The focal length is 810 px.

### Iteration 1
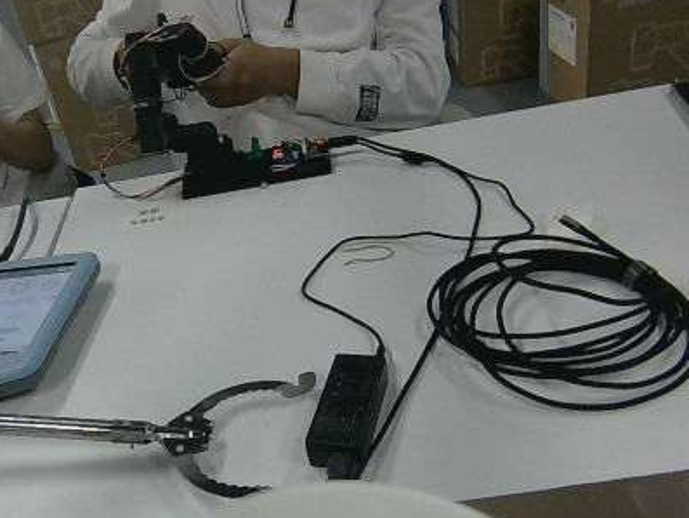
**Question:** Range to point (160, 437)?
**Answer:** Depth: 64.4 centimetres.

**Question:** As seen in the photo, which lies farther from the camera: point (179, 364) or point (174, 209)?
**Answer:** Probably point (174, 209).

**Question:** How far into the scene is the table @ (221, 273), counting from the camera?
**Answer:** It's about 88.0 centimetres away.

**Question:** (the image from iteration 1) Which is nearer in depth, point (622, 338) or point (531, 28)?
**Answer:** Point (622, 338) is closer to the camera.

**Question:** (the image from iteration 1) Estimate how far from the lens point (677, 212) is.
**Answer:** Maybe 85.9 centimetres.


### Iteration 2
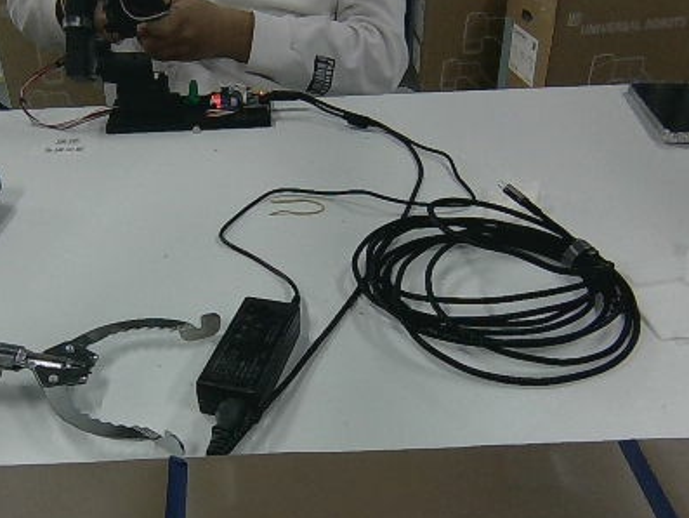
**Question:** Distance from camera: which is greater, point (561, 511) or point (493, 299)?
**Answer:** Point (493, 299) is deeper.


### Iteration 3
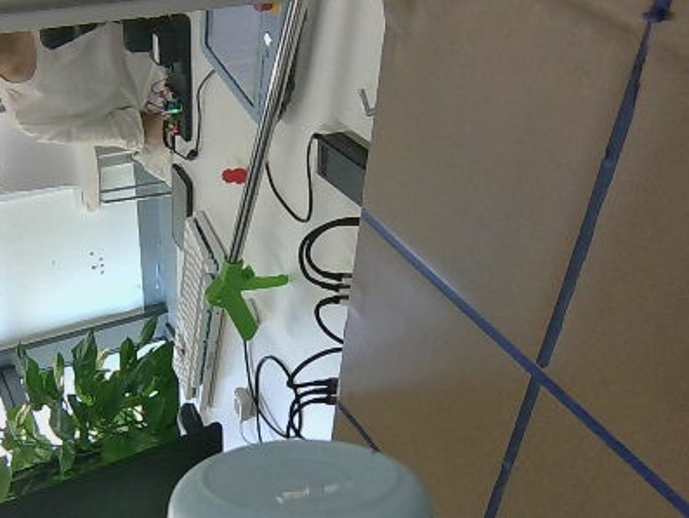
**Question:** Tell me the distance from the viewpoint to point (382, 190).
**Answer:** Close to 70.6 centimetres.

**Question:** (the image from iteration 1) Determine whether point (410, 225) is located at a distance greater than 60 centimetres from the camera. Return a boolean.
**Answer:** true


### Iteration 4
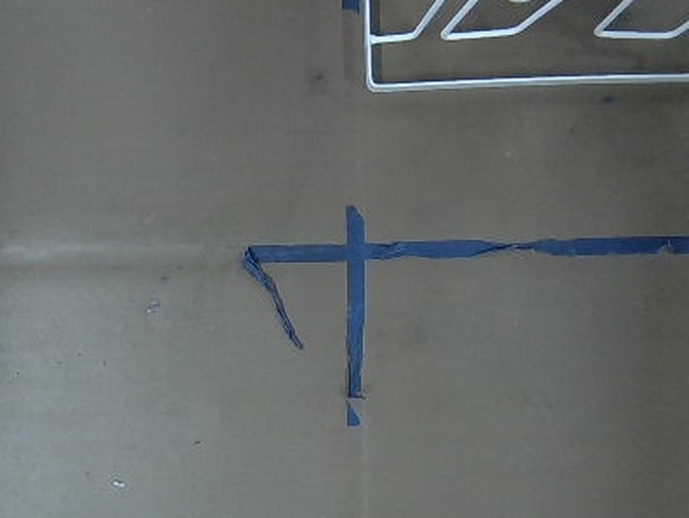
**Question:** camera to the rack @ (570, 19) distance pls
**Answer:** 47.3 centimetres, roughly.

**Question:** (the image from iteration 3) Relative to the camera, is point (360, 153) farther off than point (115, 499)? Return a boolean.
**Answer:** false

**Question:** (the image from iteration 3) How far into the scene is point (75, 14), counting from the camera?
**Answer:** Looks like 48.4 centimetres.

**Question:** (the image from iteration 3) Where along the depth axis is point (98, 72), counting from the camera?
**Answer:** Roughly 153.0 centimetres.

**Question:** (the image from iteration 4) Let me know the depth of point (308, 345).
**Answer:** It's 46.7 centimetres away.

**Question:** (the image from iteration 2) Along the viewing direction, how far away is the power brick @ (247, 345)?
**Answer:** The camera is 57.0 centimetres from the power brick @ (247, 345).

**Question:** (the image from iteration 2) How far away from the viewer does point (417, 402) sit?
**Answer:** That's 57.0 centimetres.

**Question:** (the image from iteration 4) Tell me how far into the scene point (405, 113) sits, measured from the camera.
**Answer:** 46.8 centimetres from the camera.

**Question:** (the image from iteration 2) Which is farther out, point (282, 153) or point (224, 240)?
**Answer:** Point (282, 153), I'd say.

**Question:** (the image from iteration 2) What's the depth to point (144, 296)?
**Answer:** About 67.0 centimetres from the camera.

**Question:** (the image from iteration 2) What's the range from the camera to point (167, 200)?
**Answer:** The camera is 81.1 centimetres from point (167, 200).

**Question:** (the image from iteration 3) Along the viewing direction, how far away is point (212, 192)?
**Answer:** The depth is 125.2 centimetres.

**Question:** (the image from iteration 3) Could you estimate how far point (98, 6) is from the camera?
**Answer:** Somewhere near 49.0 centimetres.

